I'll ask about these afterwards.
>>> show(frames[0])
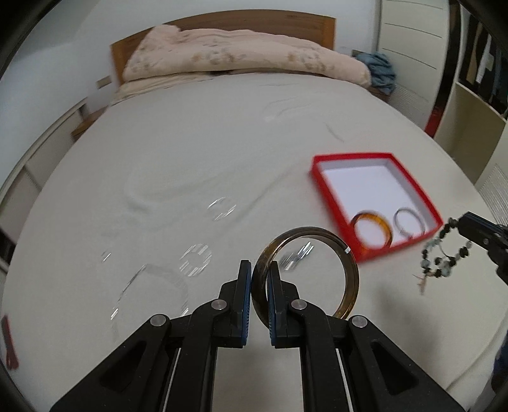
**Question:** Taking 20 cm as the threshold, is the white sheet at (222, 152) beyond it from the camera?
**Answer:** yes

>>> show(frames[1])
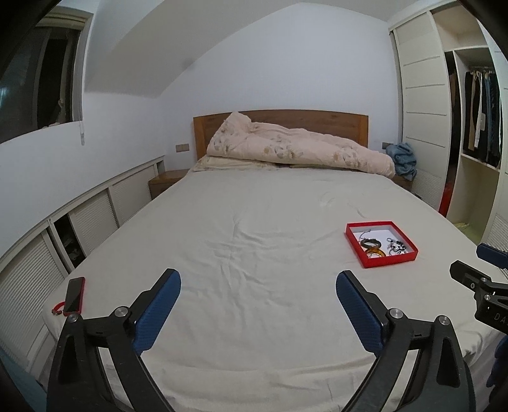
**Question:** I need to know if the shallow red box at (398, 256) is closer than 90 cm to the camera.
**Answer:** yes

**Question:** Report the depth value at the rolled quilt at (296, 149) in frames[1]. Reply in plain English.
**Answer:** 150.3 cm or so.

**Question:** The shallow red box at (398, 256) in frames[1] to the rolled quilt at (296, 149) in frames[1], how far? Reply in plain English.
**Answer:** Best guess: 121.6 cm.

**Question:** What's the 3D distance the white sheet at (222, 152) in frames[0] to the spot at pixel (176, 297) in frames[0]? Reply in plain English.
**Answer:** About 31.3 cm.

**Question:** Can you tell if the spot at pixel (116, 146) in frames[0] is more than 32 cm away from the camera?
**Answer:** yes

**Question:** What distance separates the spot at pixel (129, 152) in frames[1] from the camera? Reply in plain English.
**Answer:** Close to 149.3 cm.

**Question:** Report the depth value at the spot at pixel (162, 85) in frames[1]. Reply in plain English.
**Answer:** The depth is 166.7 cm.

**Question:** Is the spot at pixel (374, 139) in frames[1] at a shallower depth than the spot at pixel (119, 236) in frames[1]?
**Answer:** no

